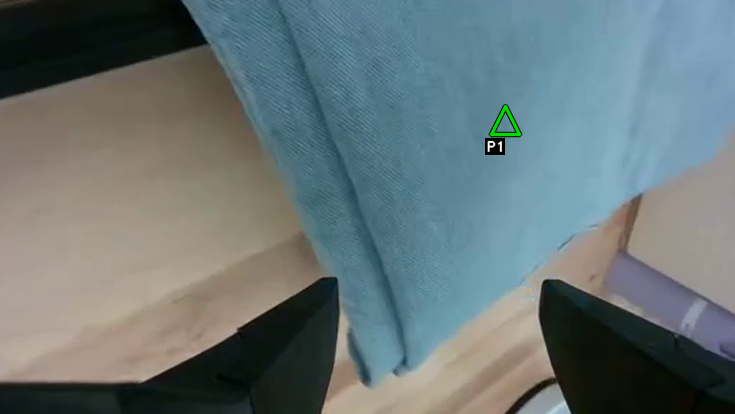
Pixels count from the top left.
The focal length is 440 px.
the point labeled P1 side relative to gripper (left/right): right
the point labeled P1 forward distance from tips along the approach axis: 51mm
